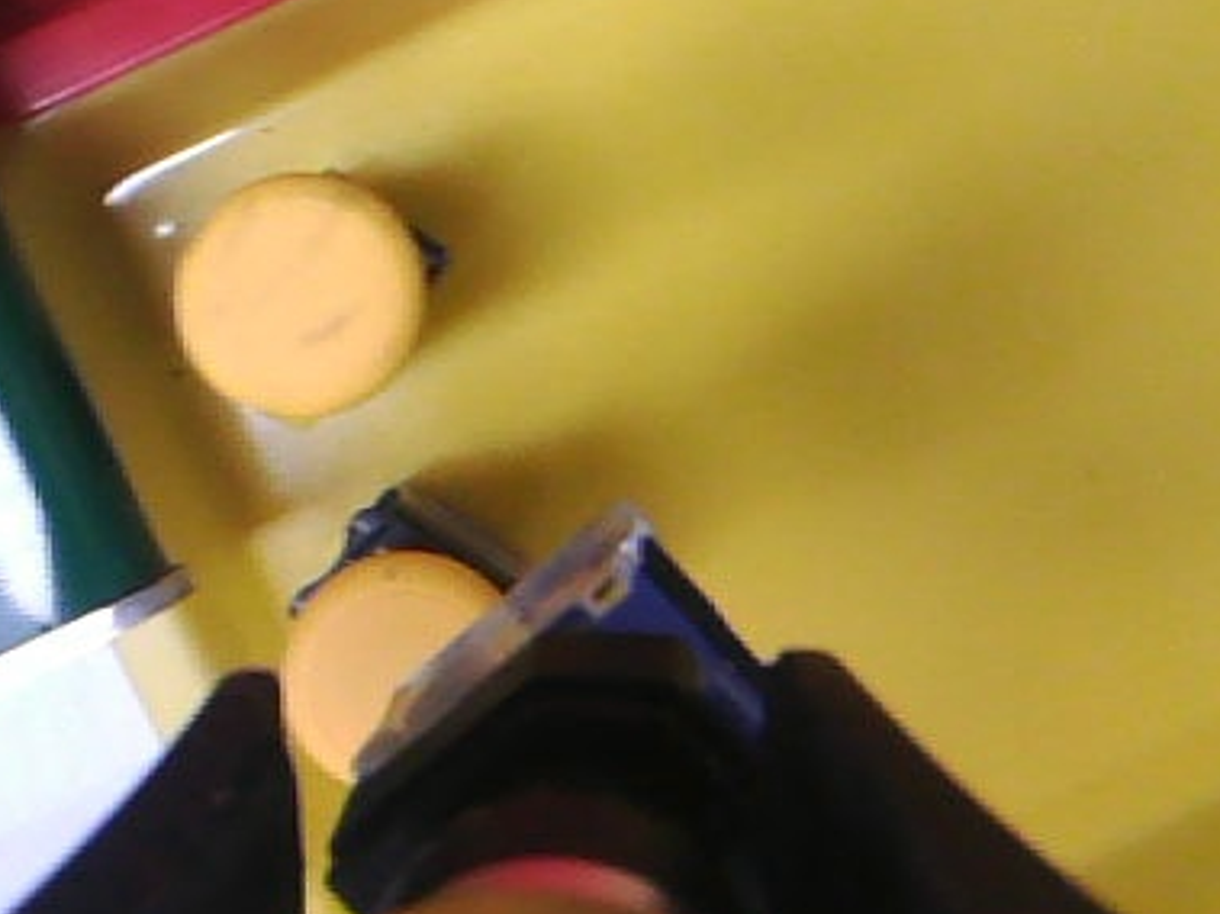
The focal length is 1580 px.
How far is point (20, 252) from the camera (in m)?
0.26
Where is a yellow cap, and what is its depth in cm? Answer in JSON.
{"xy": [300, 281], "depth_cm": 24.4}
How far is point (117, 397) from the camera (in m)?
0.29
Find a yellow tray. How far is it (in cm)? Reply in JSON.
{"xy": [980, 165], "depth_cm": 32.4}
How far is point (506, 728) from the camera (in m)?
0.12
